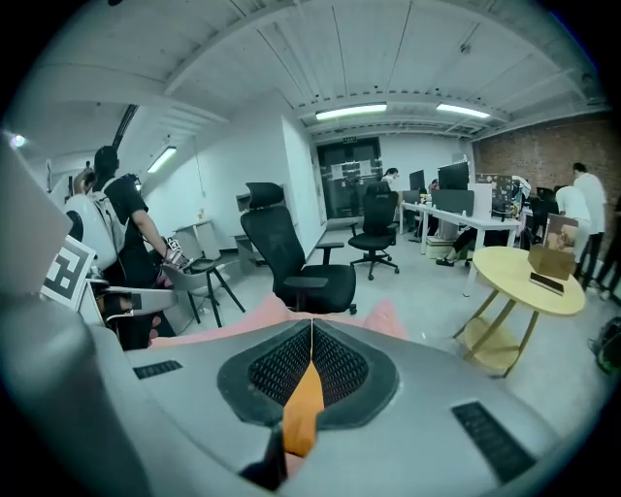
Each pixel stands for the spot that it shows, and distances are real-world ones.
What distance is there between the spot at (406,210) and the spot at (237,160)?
They're about 3.84 meters apart.

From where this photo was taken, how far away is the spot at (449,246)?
1.65 meters from the camera.

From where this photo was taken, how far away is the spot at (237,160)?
I'd estimate 2.06 meters.

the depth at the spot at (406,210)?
It's 3.30 meters away.

